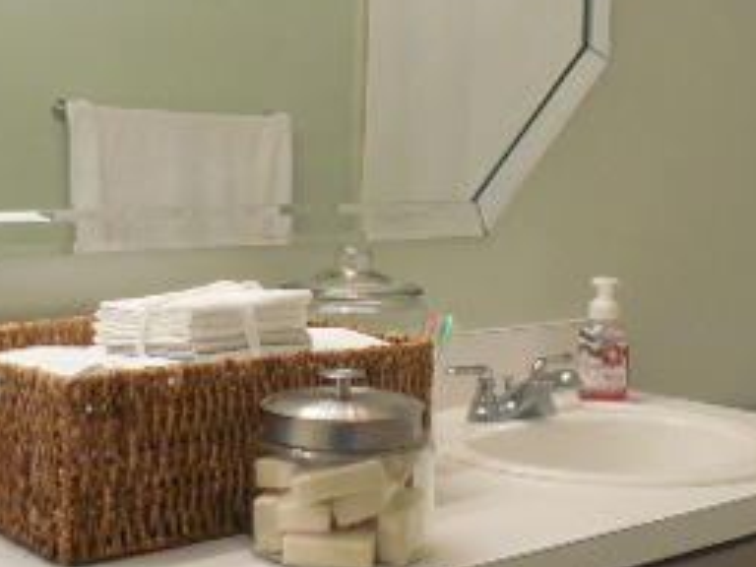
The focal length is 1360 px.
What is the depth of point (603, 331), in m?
2.066
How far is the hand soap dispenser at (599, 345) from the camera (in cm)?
209.4
